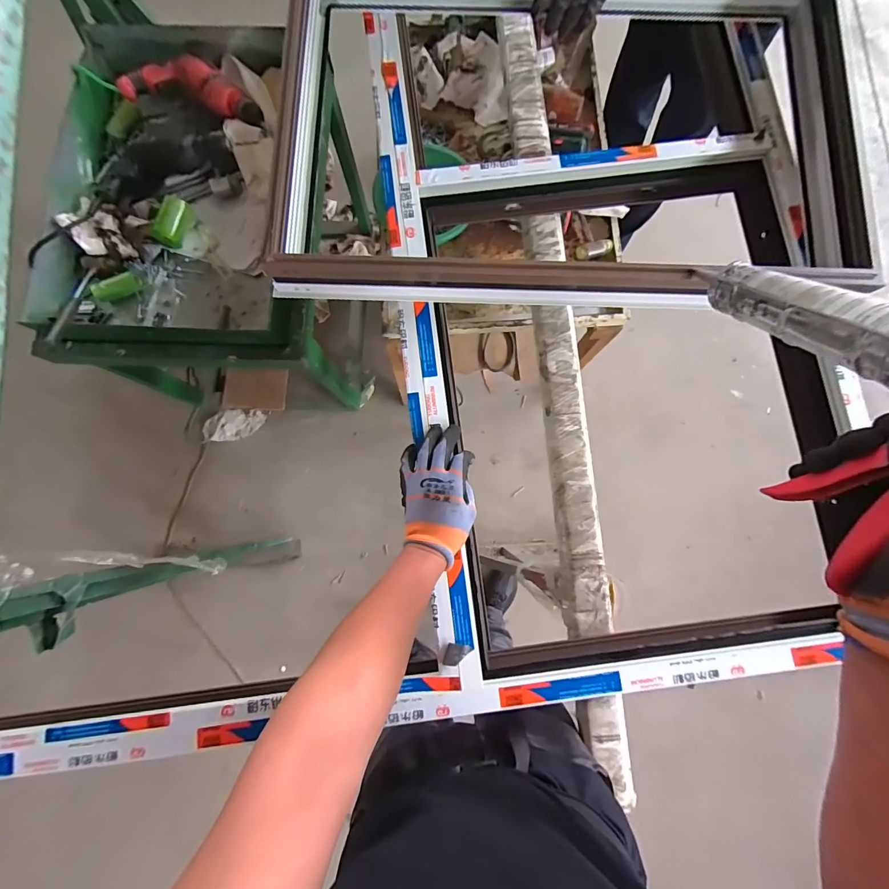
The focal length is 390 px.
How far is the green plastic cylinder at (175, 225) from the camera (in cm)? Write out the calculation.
Edges: (184, 200), (160, 243)
True span ≈ 10.2 cm
Apparent span = √((184 − 160)² + (243 − 200)²) = 49 px
Depth = focal length × true span ÷ apparent span = 390 × 10.2 ÷ 49 = 81.2 cm
